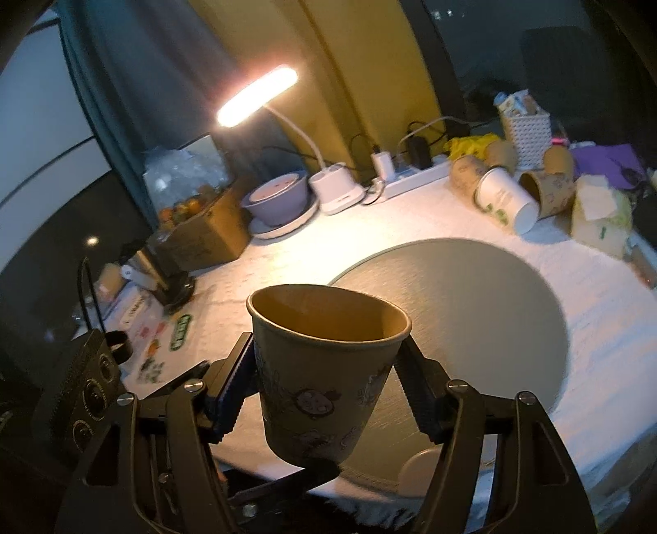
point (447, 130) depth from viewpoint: 473 mm
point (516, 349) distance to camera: 176 mm
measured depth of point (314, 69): 393 mm
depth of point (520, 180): 274 mm
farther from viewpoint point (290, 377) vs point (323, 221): point (323, 221)
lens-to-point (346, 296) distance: 134 mm
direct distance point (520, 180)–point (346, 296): 344 mm
